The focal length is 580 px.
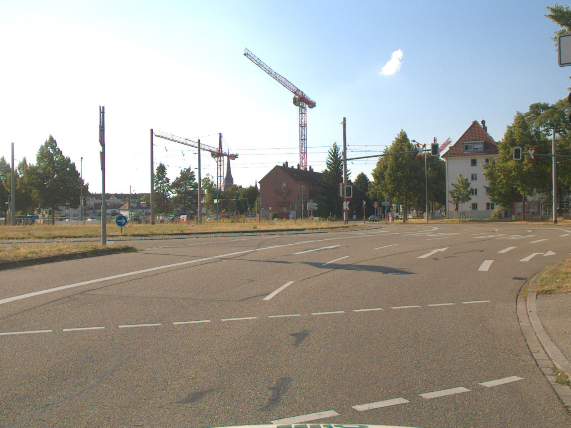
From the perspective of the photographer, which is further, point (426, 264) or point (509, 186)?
point (509, 186)

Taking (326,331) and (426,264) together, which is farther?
(426,264)

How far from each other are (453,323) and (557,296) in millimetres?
3344

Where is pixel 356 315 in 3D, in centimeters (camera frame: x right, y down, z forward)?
(105, 144, 858)

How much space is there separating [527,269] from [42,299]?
11360 mm

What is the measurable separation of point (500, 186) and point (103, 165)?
2548 inches

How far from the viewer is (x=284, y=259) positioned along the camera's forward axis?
1805cm

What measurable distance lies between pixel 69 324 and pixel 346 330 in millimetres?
3724

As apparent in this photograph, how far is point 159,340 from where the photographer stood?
6.86 m

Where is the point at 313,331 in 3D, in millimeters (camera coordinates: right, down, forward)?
(363, 1441, 7415)

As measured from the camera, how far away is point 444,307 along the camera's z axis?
9.20 meters

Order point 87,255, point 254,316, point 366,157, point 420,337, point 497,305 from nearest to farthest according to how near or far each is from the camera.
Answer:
point 420,337, point 254,316, point 497,305, point 87,255, point 366,157

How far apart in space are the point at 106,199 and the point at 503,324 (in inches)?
661

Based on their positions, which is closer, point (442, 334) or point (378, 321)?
point (442, 334)

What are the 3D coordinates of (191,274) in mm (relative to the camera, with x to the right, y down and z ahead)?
(-2320, 1408, 14239)

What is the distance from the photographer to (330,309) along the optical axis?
906 cm

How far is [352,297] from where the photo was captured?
1021 cm

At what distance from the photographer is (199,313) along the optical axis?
8714 mm

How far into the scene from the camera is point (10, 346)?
656cm

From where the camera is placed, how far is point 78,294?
10.6 m

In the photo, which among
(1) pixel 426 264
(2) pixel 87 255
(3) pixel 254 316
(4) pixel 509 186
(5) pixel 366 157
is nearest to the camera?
(3) pixel 254 316

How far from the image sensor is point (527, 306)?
933 centimetres

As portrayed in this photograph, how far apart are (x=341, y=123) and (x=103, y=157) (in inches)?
1182
